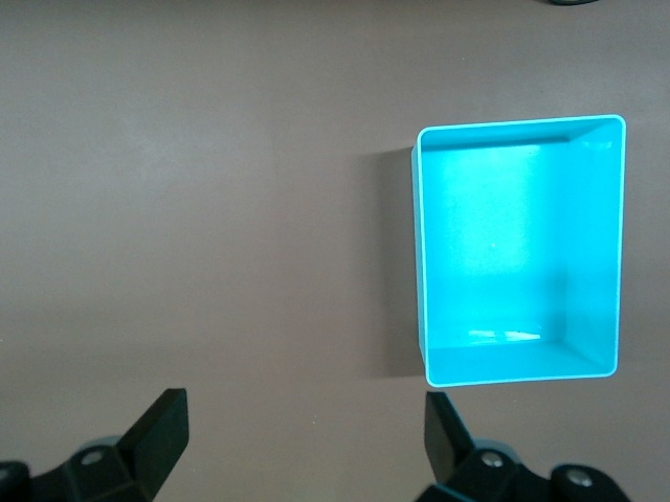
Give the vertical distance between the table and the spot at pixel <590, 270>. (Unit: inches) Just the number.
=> 1.9
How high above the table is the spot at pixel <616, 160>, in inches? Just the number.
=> 3.4
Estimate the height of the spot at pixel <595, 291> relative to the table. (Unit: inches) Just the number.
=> 2.3
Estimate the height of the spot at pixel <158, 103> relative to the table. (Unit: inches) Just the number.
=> 0.0
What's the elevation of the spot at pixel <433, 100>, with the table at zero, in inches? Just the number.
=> 0.0
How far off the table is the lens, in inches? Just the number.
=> 23.0
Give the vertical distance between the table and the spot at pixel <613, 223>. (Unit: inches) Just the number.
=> 3.5
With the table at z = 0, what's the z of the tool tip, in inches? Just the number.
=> 17.0
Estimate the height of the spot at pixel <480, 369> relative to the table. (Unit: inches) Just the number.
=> 2.8
